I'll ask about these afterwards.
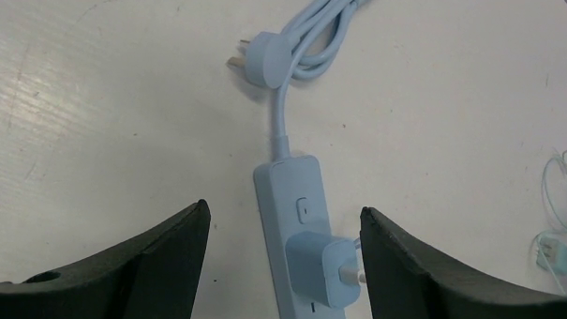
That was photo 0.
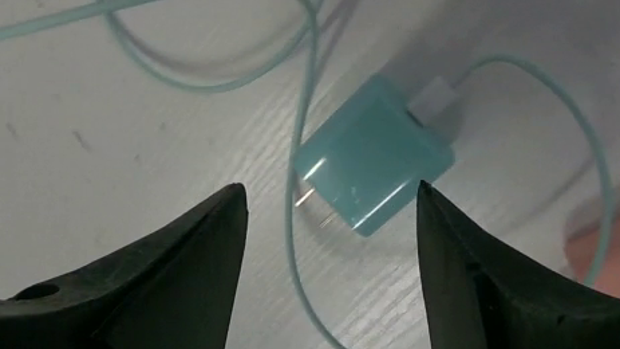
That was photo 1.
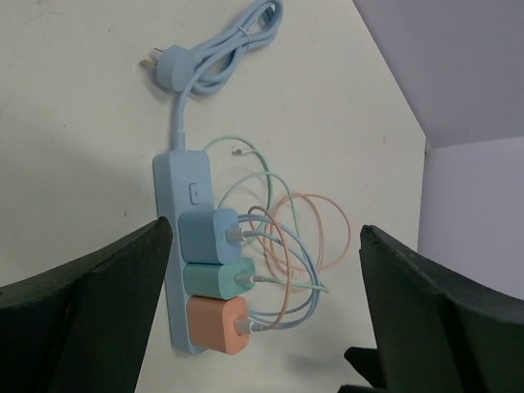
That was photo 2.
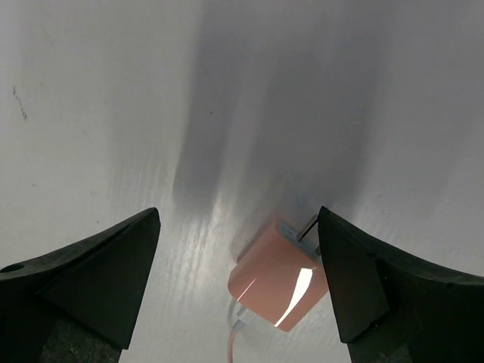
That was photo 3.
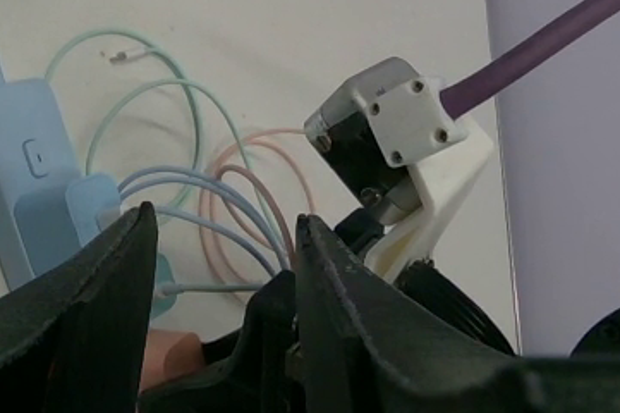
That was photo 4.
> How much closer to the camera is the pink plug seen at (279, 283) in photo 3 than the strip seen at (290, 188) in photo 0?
11.6 centimeters
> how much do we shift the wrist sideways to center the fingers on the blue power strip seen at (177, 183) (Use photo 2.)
8.1 centimeters to the left
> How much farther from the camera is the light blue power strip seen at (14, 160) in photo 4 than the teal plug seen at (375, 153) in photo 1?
13.0 centimeters
